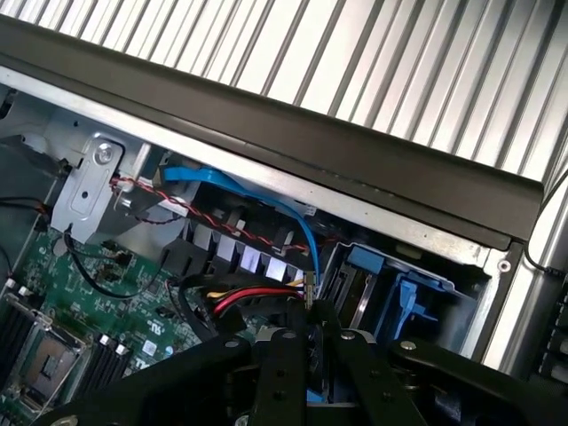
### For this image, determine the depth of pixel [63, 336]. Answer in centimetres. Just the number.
36.4

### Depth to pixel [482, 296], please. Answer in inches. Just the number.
5.7

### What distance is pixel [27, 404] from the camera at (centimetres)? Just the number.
36.3

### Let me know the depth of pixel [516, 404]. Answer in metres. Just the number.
0.076

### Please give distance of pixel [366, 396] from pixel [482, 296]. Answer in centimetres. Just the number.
9.8

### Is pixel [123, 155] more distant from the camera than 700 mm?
no

